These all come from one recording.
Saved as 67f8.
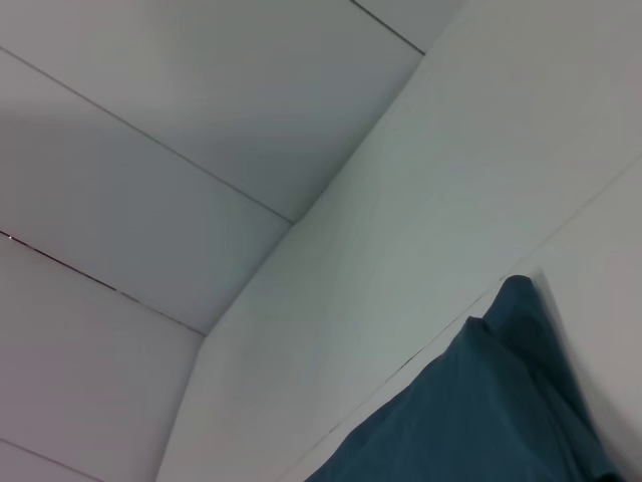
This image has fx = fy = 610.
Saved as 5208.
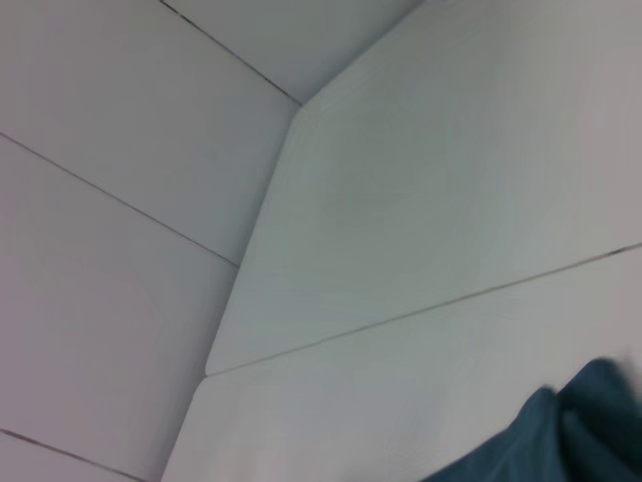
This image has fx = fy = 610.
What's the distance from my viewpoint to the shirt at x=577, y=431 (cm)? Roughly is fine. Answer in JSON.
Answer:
{"estimate_cm": 37}
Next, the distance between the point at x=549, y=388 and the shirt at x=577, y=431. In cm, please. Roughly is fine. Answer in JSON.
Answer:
{"estimate_cm": 5}
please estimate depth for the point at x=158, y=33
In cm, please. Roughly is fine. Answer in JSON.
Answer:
{"estimate_cm": 106}
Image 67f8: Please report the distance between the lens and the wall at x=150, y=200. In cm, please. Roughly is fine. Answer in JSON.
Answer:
{"estimate_cm": 112}
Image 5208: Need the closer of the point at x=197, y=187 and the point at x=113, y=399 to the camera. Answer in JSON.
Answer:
{"estimate": "point at x=113, y=399"}
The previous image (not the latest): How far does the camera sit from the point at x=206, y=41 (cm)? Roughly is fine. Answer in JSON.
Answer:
{"estimate_cm": 97}
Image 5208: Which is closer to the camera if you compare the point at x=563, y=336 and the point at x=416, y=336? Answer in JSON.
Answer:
{"estimate": "point at x=563, y=336"}
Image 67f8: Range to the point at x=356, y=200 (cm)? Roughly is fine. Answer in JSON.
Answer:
{"estimate_cm": 89}
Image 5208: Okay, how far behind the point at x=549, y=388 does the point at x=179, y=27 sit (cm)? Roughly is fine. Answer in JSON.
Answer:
{"estimate_cm": 66}
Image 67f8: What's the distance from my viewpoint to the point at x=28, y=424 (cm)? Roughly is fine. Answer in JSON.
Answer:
{"estimate_cm": 100}
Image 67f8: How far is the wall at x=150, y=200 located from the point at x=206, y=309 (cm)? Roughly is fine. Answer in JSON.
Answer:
{"estimate_cm": 27}
